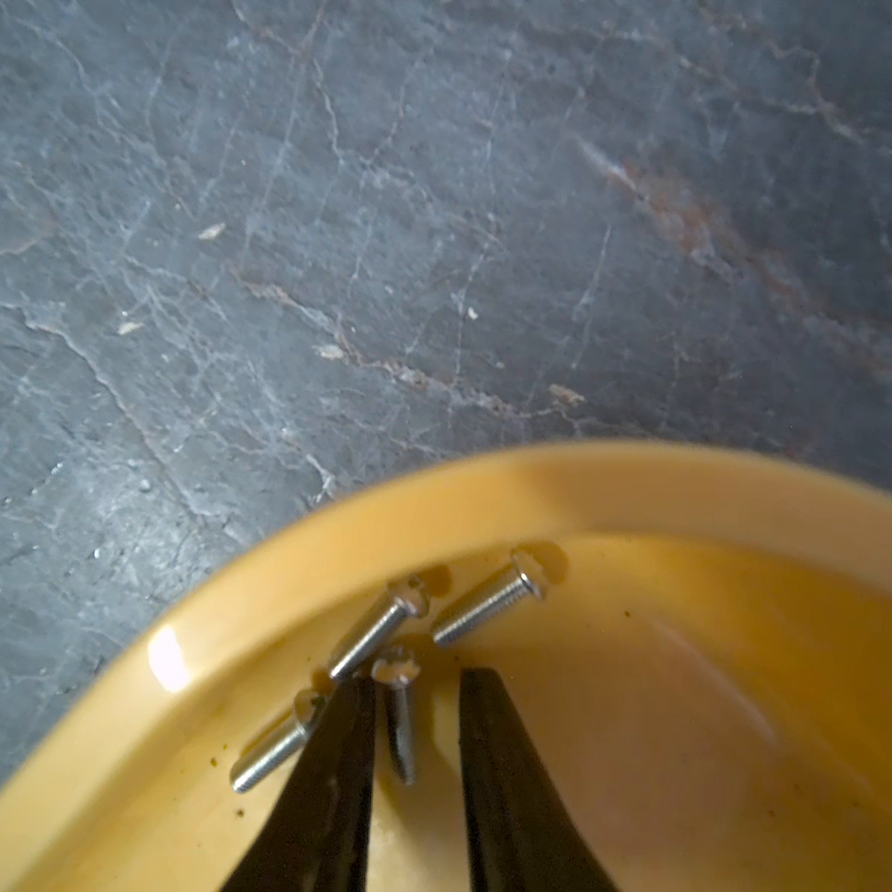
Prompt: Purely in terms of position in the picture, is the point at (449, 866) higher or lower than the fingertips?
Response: lower

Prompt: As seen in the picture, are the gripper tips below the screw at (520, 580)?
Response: yes

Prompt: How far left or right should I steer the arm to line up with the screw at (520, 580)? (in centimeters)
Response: 1.8 right

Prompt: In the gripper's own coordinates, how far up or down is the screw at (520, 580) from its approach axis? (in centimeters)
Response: 2.3 up

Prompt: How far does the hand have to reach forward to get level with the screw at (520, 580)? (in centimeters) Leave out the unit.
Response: 0.9

